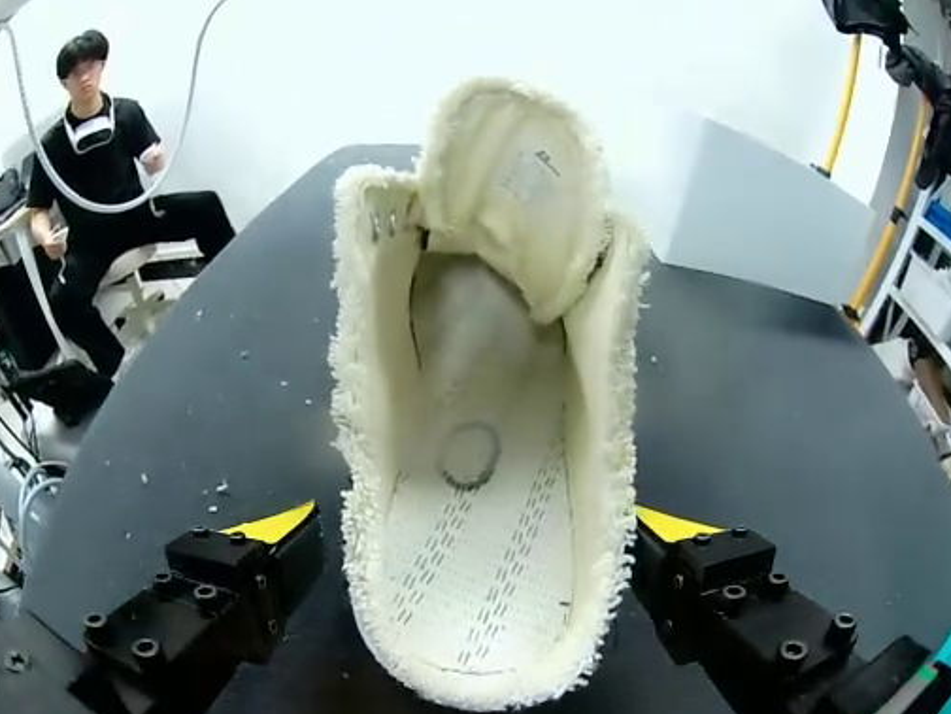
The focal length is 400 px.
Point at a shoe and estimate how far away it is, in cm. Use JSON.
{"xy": [482, 397], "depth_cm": 17.0}
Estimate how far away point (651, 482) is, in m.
0.157
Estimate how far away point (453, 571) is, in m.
0.111
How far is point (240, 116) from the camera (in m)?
1.140
